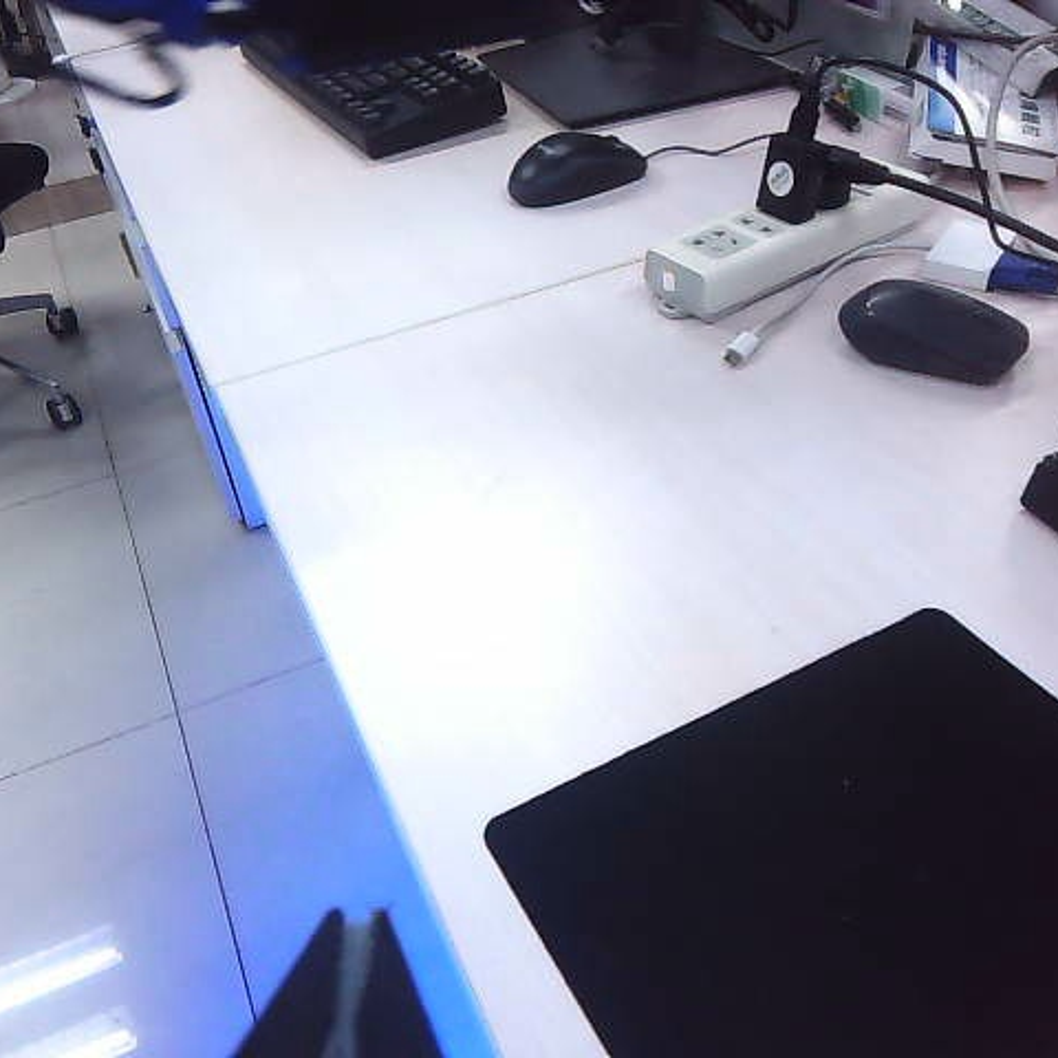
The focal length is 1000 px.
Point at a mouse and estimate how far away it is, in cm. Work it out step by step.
Location: (933, 329)
Endpoints: (923, 373), (943, 287)
Apparent size = √((943 − 923)² + (373 − 287)²) = 88 px
Real size ≈ 5.0 cm
Depth = focal length × real size / apparent size = 1000 × 5.0 / 88 = 56.8 cm
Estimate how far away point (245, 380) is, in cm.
62.6
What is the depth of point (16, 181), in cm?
188.9
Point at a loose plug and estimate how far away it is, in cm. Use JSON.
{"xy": [750, 344], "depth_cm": 58.5}
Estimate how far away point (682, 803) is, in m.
0.37
